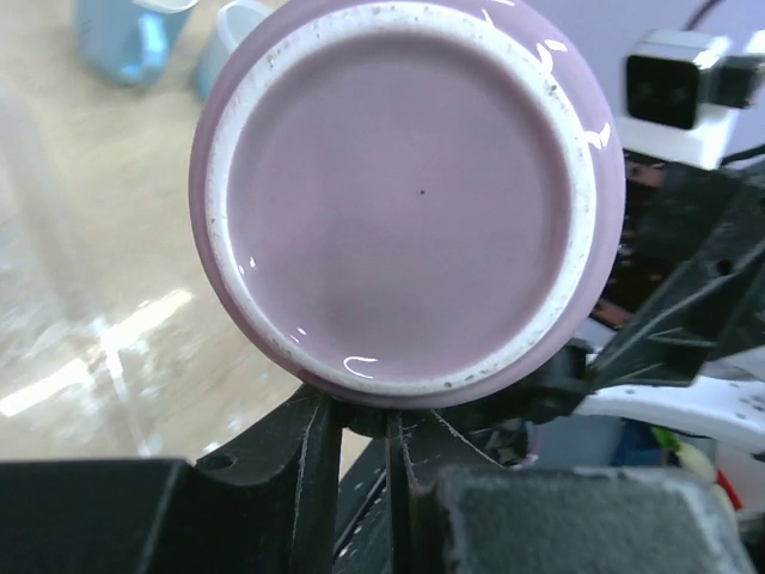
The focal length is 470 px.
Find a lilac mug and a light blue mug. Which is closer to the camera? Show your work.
Lilac mug: pixel (408, 173), depth: about 8.2 cm
Light blue mug: pixel (128, 36), depth: about 37.5 cm
Comparison: 8.2 < 37.5
Closer to the camera: lilac mug
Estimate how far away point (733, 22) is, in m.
0.503
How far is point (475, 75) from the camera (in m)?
0.075
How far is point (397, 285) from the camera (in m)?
0.089
